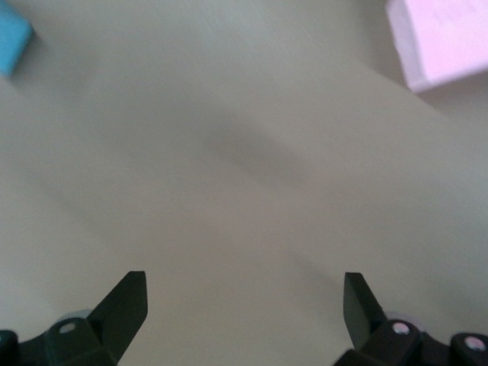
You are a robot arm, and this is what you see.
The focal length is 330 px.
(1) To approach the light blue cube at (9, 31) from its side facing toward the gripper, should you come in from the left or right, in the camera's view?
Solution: right
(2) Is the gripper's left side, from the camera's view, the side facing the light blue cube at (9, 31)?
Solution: yes
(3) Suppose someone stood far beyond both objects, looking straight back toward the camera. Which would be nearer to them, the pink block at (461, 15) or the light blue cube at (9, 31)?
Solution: the light blue cube
